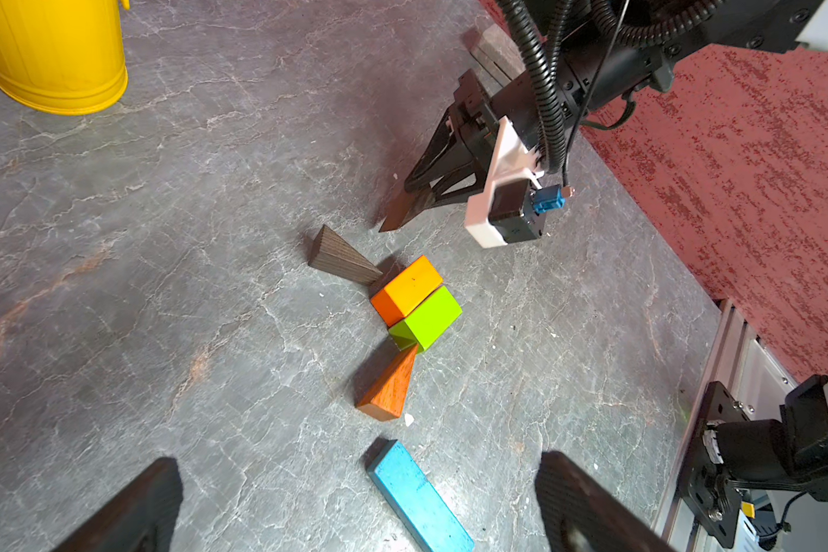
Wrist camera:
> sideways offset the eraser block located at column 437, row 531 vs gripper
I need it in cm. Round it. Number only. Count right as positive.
+6
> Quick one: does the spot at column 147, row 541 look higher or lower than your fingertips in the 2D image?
lower
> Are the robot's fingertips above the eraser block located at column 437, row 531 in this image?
yes
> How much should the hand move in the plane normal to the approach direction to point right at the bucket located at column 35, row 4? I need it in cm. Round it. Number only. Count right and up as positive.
-19, +12
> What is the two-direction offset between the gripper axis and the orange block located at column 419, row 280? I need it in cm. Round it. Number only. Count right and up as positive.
+5, -7
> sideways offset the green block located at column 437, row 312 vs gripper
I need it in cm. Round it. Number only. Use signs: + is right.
+7
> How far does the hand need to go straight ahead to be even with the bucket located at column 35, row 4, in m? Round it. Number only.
0.20
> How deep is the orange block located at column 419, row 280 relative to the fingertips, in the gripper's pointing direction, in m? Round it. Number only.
0.23
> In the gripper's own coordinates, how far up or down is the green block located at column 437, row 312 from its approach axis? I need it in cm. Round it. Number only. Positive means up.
-9
